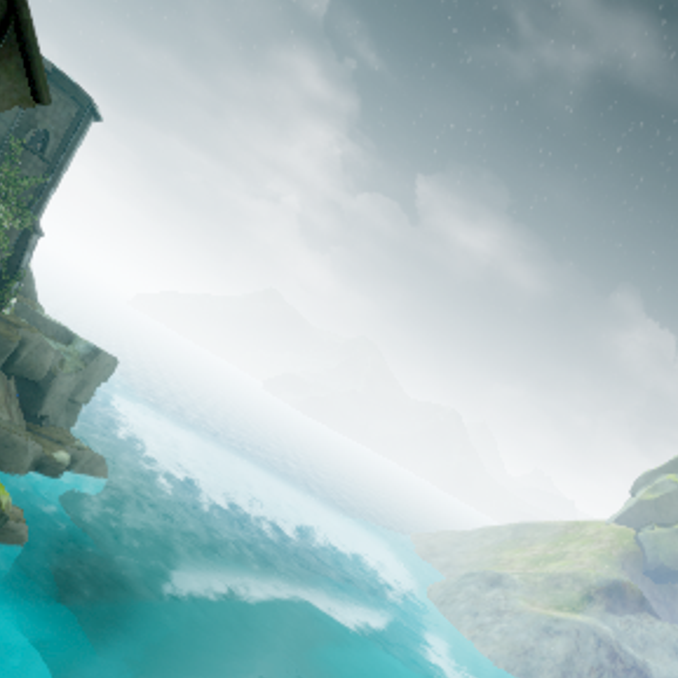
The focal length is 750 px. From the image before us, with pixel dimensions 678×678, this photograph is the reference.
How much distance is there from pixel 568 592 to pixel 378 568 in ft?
69.6

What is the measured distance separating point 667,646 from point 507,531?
28.0 metres

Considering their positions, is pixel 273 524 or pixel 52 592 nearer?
pixel 52 592

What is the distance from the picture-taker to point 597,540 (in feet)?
216

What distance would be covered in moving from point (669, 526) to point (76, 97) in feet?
200

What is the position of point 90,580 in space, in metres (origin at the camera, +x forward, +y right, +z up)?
(38.77, -12.66, -12.75)

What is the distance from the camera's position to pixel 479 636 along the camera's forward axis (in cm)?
4392

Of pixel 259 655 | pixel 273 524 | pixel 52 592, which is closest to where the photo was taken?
pixel 52 592

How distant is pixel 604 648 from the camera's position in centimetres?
4244

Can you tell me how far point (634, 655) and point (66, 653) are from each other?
34507mm

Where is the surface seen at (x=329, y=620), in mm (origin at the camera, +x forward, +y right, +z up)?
(48180, -600, -19109)

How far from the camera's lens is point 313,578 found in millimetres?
58199

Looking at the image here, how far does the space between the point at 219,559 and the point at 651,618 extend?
30990 mm

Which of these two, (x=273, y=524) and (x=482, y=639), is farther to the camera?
(x=273, y=524)

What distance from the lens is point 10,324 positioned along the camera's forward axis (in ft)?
113

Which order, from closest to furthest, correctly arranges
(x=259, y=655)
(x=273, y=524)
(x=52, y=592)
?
(x=52, y=592)
(x=259, y=655)
(x=273, y=524)

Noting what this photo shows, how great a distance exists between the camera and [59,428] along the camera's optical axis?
38891mm

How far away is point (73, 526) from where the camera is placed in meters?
39.2

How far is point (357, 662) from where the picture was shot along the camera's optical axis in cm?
3938

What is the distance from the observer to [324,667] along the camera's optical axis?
38556 mm

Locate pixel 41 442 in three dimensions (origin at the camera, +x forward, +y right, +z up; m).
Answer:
(34.84, -12.96, -4.99)

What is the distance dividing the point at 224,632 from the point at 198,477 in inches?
1326
